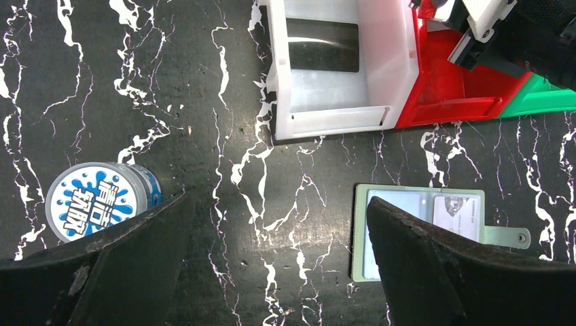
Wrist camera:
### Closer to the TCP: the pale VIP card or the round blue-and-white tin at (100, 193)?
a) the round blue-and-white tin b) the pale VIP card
a)

